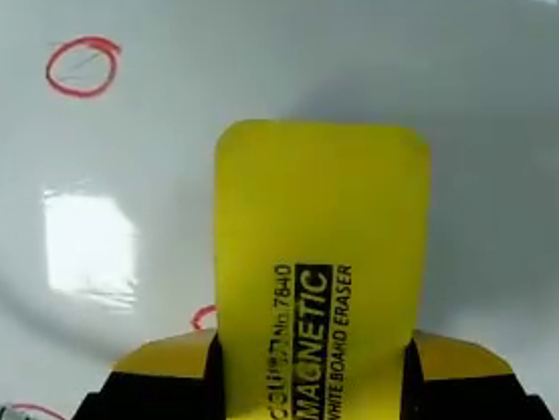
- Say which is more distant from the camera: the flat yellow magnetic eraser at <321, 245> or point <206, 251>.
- point <206, 251>
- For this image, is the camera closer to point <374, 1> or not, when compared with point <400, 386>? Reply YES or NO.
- NO
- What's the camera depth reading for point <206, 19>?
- 12.8 cm
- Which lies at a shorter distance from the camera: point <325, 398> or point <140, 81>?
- point <325, 398>
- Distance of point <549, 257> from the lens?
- 13.3 cm
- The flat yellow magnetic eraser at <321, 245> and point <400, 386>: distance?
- 3.9 cm
